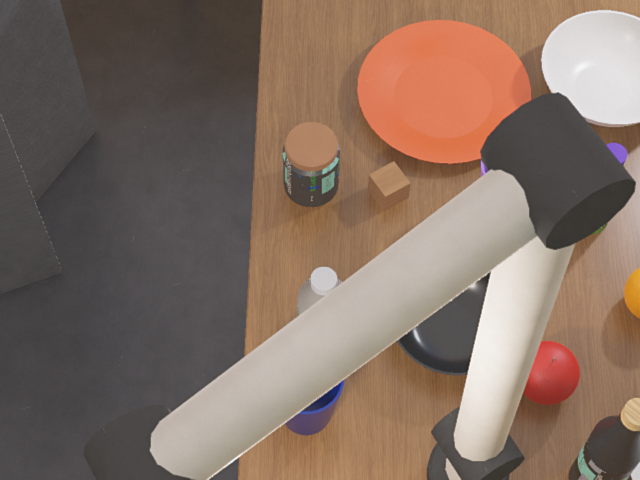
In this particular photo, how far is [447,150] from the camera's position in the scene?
5.490 ft

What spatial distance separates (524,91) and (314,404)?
53.6cm

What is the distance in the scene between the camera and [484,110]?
5.626ft

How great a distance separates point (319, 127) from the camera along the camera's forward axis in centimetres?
157.9

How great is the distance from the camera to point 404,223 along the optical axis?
1.635 meters

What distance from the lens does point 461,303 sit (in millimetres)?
1576

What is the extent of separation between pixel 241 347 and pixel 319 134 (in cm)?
96.4

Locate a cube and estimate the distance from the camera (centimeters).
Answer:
(388,186), 161.5 centimeters

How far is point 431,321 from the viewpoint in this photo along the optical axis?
5.131ft

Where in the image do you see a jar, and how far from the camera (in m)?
[311, 164], 1.553 m

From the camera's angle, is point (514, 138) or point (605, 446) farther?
point (605, 446)

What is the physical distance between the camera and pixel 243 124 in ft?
8.886

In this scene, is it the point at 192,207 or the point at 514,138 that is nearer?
the point at 514,138

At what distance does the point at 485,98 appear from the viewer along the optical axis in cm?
172.4

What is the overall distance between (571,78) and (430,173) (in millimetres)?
255

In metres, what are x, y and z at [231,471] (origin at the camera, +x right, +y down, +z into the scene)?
(-0.167, 0.436, 2.341)

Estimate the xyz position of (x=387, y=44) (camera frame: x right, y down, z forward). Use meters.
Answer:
(0.095, -0.275, 1.749)

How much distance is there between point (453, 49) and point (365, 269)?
37.53 inches

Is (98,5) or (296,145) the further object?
(98,5)
